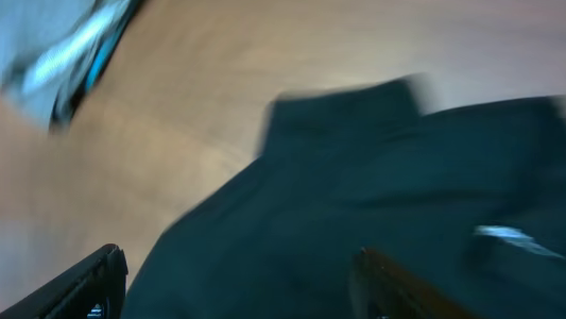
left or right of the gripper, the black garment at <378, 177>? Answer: right
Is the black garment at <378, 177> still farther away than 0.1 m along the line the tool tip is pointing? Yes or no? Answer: Yes.
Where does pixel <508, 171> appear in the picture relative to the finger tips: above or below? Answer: Above.
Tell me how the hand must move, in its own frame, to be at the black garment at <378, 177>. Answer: Right by 0.133 m, down by 0.098 m, forward by 0.210 m.
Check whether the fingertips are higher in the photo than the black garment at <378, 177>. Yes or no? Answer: No.
